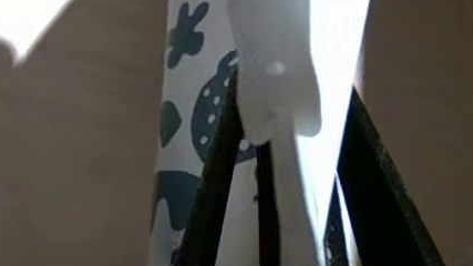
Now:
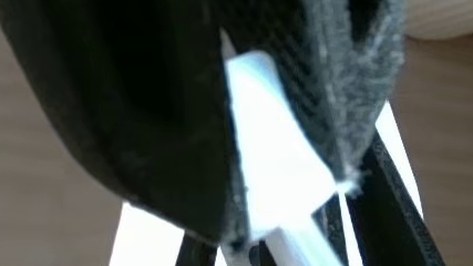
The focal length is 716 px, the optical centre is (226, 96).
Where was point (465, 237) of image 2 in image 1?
out of view
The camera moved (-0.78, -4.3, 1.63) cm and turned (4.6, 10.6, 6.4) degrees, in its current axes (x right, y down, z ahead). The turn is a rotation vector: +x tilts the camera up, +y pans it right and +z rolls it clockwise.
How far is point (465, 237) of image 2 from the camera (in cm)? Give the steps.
Match in image 1: out of view, so can't triangulate
Depth ≈ 31.7 cm
